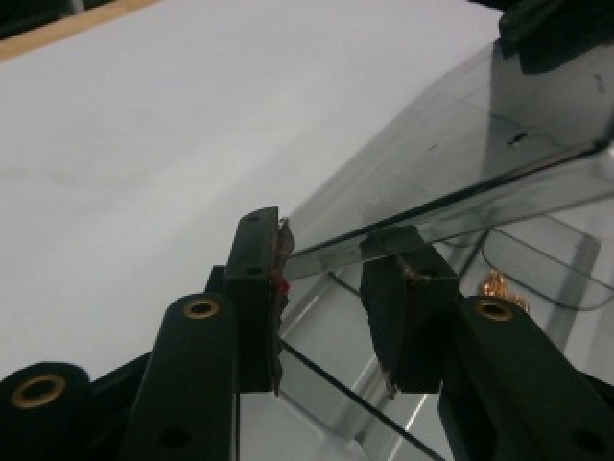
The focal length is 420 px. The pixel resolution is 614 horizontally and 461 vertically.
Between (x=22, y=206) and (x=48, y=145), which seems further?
(x=48, y=145)

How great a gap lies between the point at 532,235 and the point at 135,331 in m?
0.216

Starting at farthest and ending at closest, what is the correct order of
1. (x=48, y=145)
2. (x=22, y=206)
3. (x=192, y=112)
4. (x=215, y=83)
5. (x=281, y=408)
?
(x=215, y=83) → (x=192, y=112) → (x=48, y=145) → (x=22, y=206) → (x=281, y=408)

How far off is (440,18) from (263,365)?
442 millimetres

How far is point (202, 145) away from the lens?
10.56 inches

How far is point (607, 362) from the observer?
0.636 feet

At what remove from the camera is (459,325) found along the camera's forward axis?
0.240 ft

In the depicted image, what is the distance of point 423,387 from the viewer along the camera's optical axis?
0.278 feet

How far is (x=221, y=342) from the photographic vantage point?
0.063 m

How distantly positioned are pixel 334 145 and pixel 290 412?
0.173 metres

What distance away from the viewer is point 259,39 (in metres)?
0.367

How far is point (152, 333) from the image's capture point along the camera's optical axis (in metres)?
0.183

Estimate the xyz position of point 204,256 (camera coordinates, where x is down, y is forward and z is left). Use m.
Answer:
(0.013, 0.212, 0.053)

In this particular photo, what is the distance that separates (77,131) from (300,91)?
160 millimetres

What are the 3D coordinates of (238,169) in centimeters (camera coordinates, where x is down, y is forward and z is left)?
(-3.7, 25.6, 4.3)

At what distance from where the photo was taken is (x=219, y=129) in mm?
280

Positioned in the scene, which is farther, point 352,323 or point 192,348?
point 352,323

